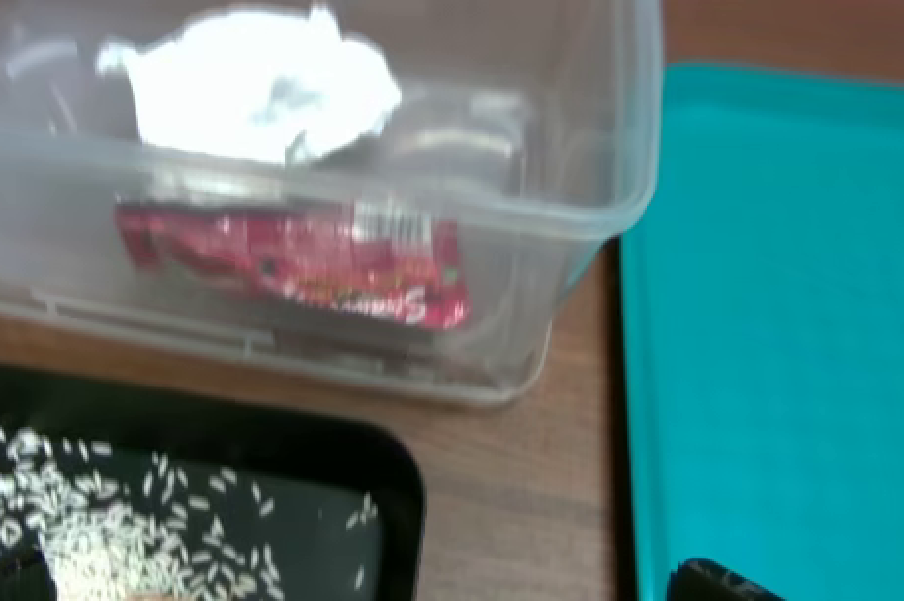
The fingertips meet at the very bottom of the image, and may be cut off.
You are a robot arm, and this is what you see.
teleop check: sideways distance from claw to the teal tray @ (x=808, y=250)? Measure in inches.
About 8.1 in to the right, I think.

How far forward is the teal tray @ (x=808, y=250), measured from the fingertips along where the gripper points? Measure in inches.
Around 8.5 in forward.

